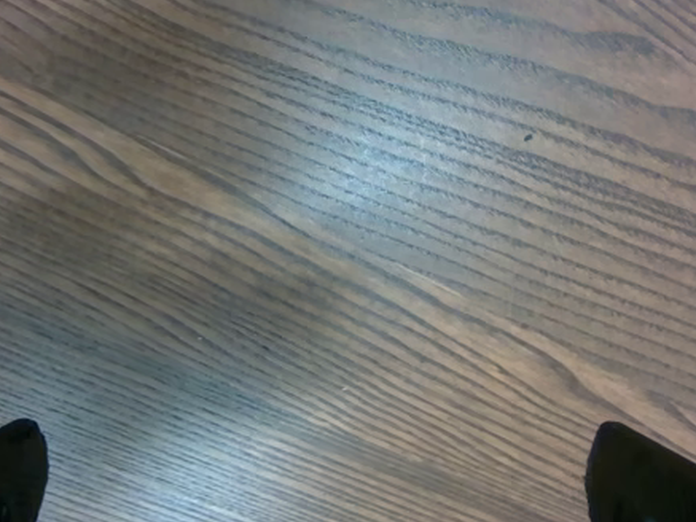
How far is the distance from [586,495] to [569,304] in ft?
0.467

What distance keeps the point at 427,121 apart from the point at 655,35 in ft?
0.312

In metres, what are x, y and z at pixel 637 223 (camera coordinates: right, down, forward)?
(0.119, -0.015, 0.221)

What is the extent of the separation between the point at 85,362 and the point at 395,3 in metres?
0.172

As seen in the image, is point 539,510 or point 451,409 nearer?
point 451,409

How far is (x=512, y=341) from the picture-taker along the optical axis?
0.220 meters

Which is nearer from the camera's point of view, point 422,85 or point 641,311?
point 422,85

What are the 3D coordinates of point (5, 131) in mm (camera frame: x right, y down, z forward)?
(-115, -44, 165)

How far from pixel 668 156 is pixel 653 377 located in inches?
3.82

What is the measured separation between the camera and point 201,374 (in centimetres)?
19.6

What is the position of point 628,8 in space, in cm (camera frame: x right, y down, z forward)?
(10.5, -9.5, 20.2)

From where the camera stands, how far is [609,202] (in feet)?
0.710

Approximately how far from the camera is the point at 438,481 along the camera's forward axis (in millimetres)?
227

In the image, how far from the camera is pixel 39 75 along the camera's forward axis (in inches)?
6.45

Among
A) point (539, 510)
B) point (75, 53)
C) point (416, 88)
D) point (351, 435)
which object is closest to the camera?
point (75, 53)

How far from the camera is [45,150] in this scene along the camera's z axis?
169 millimetres

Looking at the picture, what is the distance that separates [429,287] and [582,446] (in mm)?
108

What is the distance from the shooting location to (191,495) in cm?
20.5

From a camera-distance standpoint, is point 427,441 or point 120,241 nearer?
point 120,241

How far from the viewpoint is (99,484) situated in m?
0.196

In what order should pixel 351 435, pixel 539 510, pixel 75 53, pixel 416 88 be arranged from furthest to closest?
pixel 539 510 → pixel 351 435 → pixel 416 88 → pixel 75 53

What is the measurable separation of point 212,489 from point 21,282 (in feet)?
0.360

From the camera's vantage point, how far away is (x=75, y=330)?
0.598 ft
